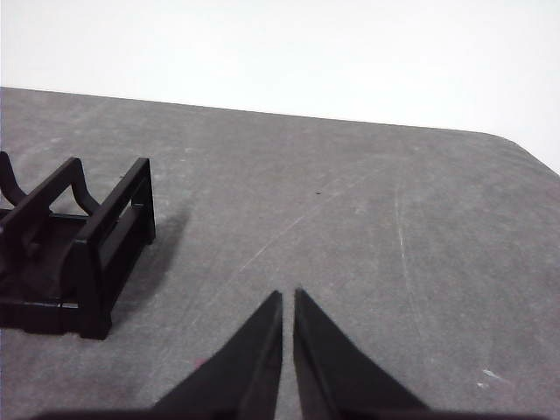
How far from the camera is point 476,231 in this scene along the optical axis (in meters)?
0.43

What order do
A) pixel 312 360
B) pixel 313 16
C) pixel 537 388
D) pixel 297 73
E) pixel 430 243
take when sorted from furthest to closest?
pixel 297 73, pixel 313 16, pixel 430 243, pixel 537 388, pixel 312 360

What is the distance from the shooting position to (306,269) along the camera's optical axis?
344 mm

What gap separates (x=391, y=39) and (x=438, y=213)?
0.34 metres

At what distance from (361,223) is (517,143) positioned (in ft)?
1.60

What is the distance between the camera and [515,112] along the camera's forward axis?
27.77 inches

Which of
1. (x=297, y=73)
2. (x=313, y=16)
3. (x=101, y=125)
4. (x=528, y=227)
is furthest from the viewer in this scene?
(x=297, y=73)

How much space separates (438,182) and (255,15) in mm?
390

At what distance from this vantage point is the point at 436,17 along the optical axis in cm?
63.4

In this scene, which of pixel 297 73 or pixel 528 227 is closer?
pixel 528 227

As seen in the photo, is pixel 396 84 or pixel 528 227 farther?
pixel 396 84

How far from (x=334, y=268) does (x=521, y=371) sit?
0.15 metres

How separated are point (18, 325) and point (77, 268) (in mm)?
71

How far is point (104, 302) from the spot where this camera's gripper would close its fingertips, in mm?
181

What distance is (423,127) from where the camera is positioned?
738 mm

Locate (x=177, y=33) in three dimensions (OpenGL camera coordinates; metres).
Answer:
(-0.181, 0.289, -0.654)

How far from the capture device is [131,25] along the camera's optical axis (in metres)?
0.65

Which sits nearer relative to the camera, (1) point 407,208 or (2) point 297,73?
(1) point 407,208

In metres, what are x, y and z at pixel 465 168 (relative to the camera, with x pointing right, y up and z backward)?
(0.264, 0.060, -0.586)

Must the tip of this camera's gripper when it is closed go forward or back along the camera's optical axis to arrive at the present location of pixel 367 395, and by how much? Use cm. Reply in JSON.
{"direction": "back", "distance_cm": 5.4}

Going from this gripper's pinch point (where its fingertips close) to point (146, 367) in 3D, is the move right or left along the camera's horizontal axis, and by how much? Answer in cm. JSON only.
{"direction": "left", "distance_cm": 8.8}

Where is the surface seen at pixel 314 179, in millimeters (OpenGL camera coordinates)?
(35, 37, -499)

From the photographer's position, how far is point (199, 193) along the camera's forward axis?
0.44 metres

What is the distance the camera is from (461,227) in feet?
1.42

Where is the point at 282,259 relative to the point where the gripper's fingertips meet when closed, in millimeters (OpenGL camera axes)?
(-5, -16, -230)

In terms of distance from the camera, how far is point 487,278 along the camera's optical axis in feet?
1.18

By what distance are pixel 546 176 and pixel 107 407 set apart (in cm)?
63.3
